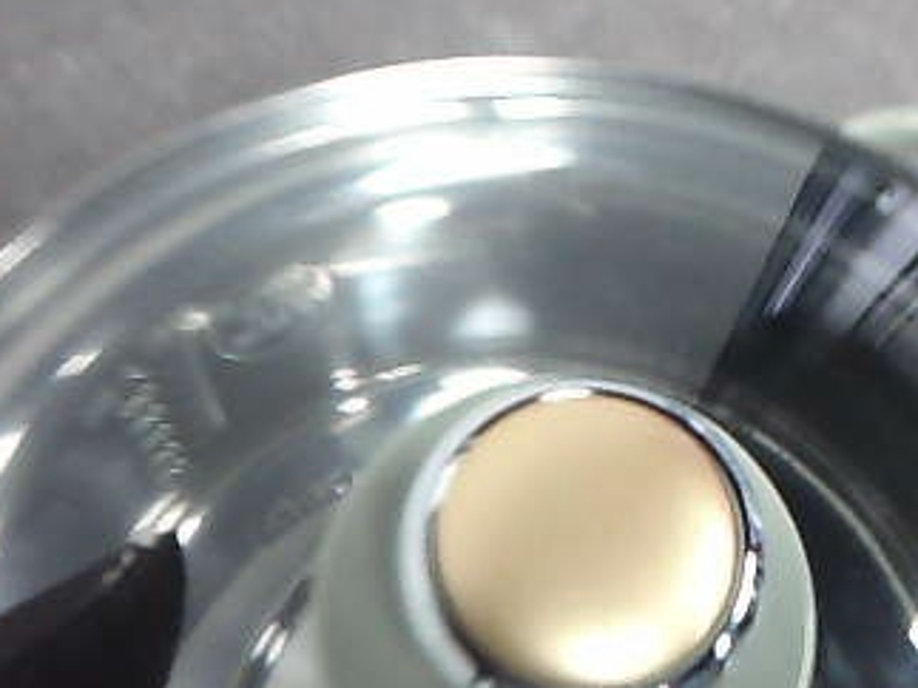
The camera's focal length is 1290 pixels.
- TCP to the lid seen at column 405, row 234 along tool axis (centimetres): 14.2
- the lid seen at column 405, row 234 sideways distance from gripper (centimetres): left 4.5
